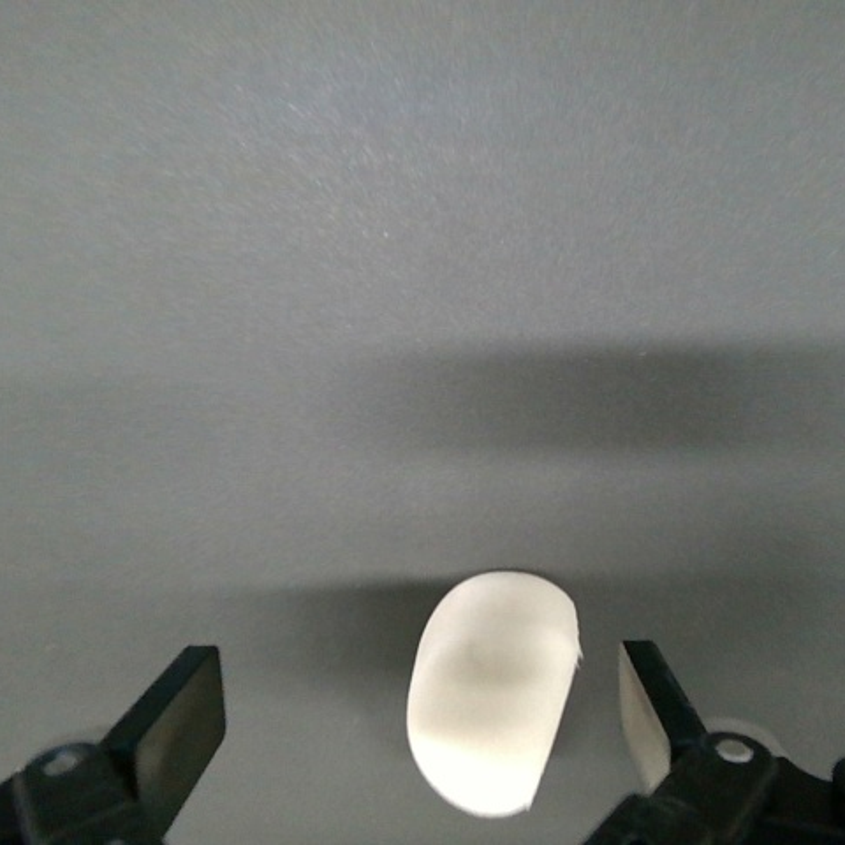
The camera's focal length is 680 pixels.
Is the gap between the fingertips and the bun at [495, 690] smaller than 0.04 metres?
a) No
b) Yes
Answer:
b)
